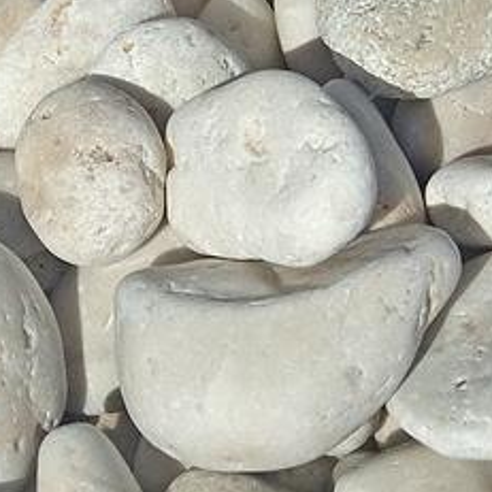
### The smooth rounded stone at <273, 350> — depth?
43.8 cm

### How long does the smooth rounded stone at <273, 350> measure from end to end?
7.5 cm

